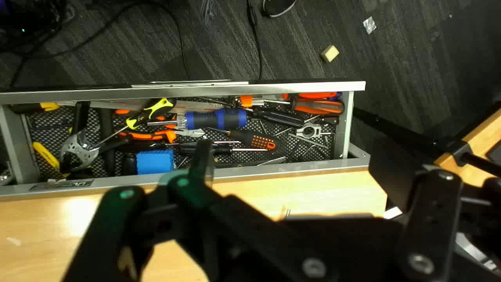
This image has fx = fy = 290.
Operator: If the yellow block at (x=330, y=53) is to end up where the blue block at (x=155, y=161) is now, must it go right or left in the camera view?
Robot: Left.
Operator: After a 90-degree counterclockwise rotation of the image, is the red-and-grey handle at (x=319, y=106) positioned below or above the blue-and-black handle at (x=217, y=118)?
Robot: Above.
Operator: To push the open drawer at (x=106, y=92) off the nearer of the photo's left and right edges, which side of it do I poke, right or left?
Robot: Right.
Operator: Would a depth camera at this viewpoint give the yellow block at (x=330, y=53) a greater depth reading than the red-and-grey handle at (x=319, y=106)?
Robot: Yes.
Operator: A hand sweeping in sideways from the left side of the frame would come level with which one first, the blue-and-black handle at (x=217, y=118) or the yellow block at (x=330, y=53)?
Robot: The blue-and-black handle.
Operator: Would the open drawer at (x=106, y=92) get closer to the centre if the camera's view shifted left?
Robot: Yes.
